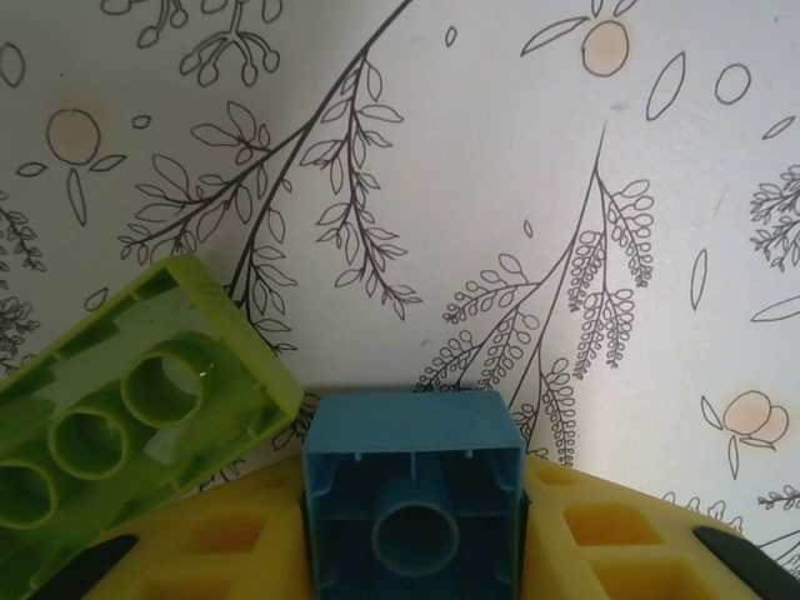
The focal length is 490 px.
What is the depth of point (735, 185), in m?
0.085
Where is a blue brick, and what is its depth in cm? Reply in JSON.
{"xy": [415, 474], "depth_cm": 7.2}
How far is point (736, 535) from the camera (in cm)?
6.2
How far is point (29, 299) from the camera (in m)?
0.087
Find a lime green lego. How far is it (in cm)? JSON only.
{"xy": [163, 386], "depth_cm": 8.6}
